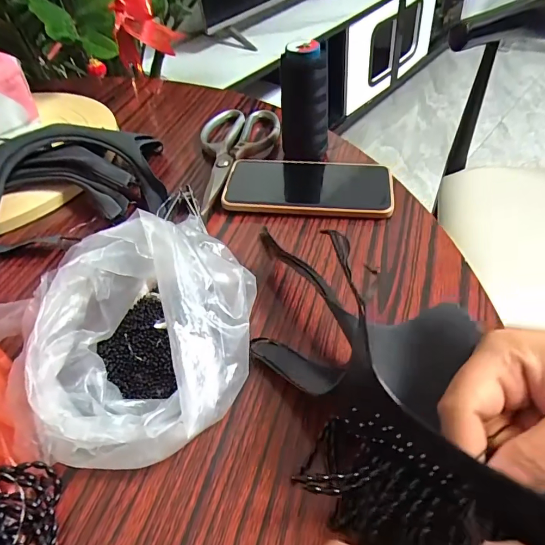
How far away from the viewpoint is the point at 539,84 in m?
2.181

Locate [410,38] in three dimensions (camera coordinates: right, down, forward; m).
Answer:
(0.743, -1.262, 2.225)

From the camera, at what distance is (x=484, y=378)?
0.618 ft

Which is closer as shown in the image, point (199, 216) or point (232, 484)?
point (232, 484)

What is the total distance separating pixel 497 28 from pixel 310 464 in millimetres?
728

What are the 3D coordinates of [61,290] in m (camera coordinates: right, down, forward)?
(-0.123, 0.010, 0.241)

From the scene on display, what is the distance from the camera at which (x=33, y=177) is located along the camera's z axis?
0.411 meters

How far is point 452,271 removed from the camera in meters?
0.333

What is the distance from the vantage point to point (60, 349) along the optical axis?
0.856 ft

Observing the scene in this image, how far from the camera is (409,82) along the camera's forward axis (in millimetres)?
2233

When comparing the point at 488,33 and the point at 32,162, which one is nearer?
the point at 32,162

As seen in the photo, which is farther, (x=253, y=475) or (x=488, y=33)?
(x=488, y=33)

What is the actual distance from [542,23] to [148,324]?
2.578 ft

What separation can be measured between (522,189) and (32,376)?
913mm

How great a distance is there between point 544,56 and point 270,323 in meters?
2.720

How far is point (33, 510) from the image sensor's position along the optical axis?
0.222 metres

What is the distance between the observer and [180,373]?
0.789 feet

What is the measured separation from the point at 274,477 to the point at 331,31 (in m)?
1.521

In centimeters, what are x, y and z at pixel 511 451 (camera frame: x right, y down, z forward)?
(10.1, 7.6, 17.5)

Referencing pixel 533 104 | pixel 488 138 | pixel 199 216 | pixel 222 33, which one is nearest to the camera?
pixel 199 216

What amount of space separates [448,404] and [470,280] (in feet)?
0.540

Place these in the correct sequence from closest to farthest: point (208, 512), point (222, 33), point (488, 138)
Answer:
1. point (208, 512)
2. point (222, 33)
3. point (488, 138)

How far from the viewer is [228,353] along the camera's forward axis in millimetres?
256
